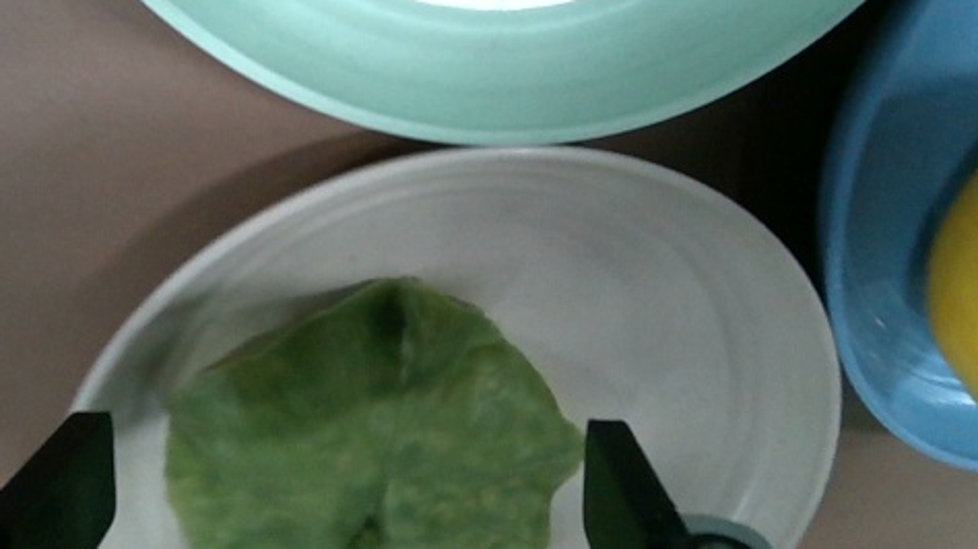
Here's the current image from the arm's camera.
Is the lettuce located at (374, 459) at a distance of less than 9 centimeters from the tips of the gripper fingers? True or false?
true

